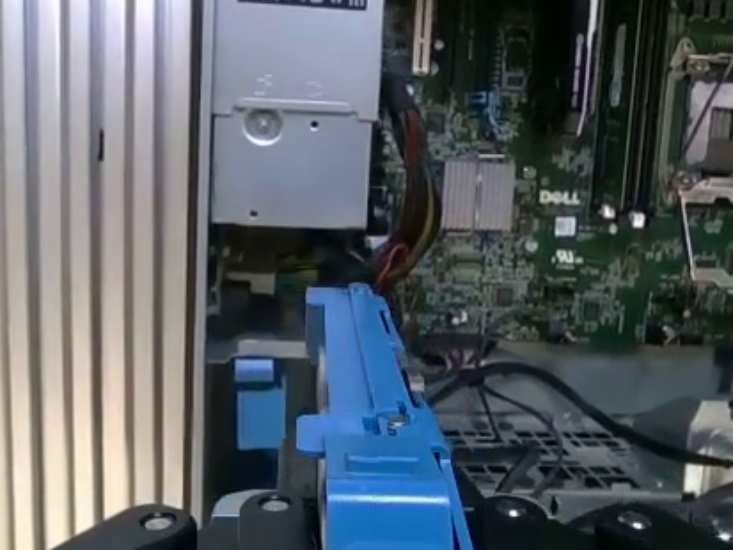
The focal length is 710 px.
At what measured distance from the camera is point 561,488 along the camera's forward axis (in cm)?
40.8

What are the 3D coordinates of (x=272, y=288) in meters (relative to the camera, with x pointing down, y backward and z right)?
(0.007, -0.356, -0.048)

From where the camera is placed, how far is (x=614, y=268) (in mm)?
467

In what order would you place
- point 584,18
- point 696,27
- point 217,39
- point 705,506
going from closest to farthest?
point 217,39 < point 584,18 < point 705,506 < point 696,27

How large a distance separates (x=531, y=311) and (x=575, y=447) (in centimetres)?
8.9

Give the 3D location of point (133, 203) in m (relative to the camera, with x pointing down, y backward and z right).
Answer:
(-0.047, -0.445, -0.151)

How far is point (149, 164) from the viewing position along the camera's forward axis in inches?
17.38

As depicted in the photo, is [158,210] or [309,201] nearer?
[309,201]

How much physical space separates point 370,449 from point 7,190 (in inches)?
15.56

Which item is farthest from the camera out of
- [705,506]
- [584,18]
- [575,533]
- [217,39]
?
[705,506]

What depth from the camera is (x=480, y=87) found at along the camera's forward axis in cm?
43.0

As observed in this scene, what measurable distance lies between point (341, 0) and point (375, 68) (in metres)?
0.029

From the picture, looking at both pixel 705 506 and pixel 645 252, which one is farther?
pixel 645 252

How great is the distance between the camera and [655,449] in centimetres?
42.1

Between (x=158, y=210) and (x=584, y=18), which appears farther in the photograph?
(x=158, y=210)

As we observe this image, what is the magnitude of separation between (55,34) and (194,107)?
0.696ft

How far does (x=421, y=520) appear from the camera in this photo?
10.4cm

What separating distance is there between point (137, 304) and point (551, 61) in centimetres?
29.5

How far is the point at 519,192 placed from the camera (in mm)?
449

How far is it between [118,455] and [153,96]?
9.51 inches

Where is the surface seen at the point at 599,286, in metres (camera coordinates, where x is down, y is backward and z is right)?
(0.007, -0.469, 0.150)

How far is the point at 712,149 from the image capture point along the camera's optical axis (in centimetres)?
45.9

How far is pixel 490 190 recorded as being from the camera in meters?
0.434
